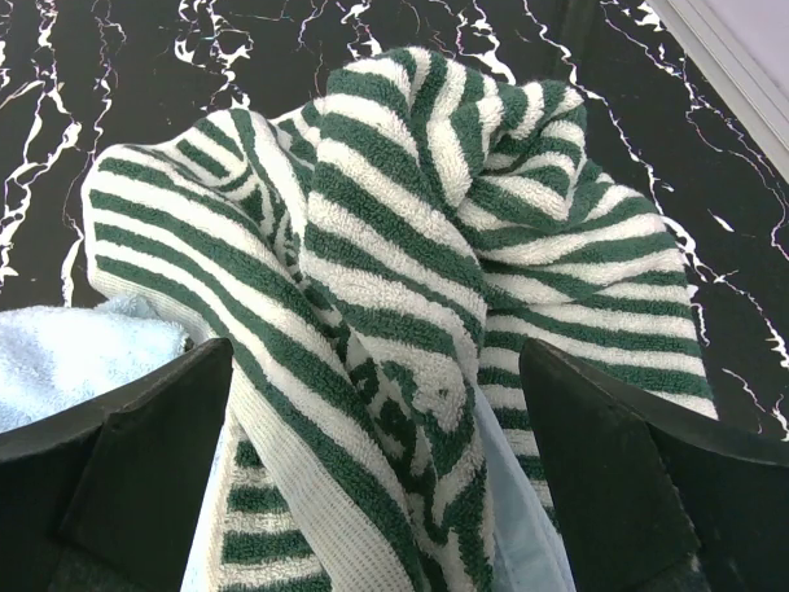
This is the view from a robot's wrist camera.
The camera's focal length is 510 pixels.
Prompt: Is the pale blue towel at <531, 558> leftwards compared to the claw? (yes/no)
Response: no

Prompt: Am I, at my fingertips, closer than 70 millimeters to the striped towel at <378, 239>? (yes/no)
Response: yes

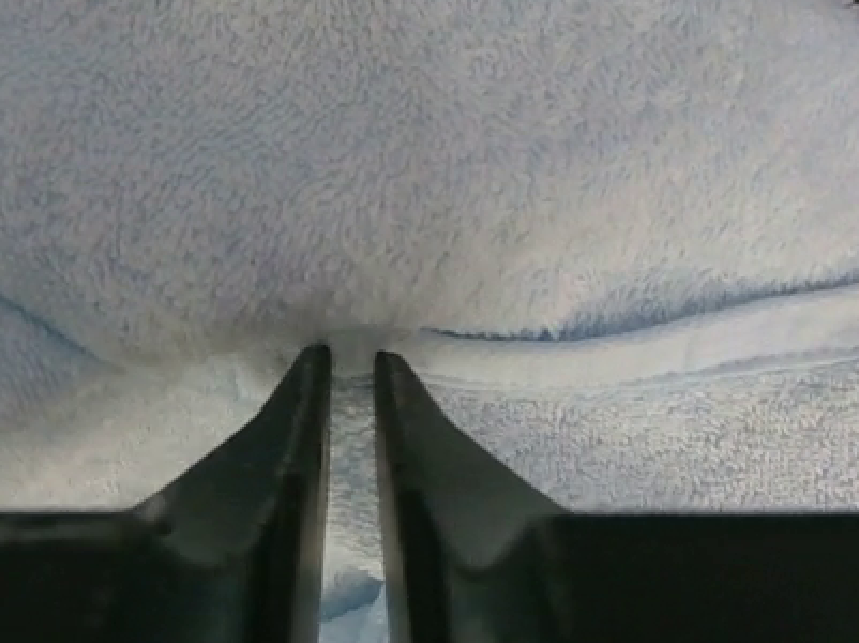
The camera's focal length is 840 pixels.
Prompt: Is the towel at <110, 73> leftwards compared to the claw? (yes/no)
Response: yes

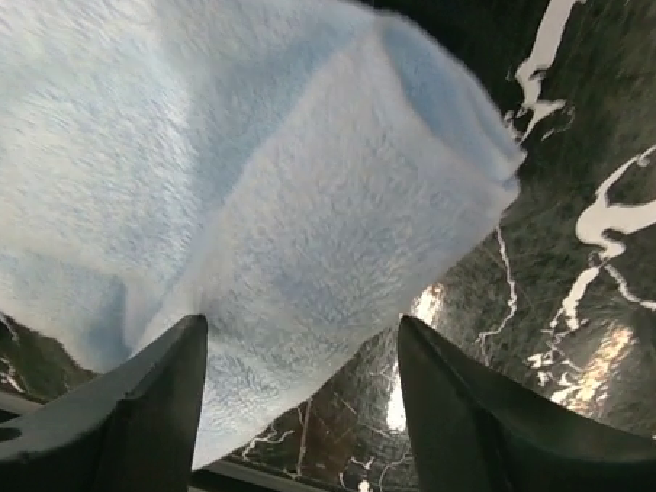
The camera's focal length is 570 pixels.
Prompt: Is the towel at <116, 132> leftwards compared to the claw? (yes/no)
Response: yes

